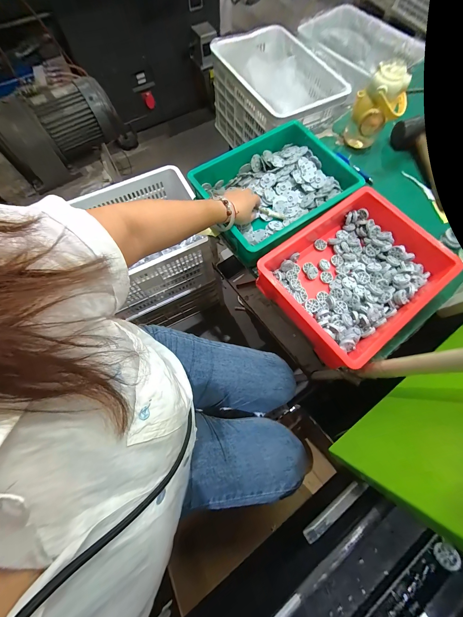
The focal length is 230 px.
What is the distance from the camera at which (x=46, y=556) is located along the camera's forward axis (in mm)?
129

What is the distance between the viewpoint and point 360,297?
1.636 feet

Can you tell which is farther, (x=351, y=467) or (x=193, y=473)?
(x=193, y=473)

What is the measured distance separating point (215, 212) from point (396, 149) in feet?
2.250

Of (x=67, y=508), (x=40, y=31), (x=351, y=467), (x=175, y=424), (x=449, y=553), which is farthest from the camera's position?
(x=40, y=31)

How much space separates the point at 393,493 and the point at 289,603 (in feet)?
0.658

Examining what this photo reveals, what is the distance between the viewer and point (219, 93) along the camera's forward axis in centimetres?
111.9

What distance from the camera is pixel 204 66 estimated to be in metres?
1.632

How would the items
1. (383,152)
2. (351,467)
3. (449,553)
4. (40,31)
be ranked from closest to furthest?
(351,467) → (449,553) → (383,152) → (40,31)

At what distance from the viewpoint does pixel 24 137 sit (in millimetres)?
921

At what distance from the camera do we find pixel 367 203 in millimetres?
545

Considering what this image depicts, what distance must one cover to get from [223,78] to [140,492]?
1.532 m

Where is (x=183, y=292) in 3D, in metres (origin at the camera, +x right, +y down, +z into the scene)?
(-0.214, -0.070, 1.002)

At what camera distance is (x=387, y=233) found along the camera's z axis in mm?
537

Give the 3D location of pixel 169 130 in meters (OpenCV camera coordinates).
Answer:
(-0.560, -1.602, 2.022)

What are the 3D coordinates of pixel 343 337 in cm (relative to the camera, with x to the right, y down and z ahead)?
(23.5, 6.1, 47.3)

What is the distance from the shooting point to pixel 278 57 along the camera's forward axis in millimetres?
1047

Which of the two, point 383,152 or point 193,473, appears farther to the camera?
point 383,152

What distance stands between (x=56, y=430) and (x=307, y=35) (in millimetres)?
1707

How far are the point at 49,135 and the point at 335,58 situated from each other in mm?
1315

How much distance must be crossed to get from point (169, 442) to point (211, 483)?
0.902 ft

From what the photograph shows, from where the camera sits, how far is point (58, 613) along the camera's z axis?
13.2 centimetres
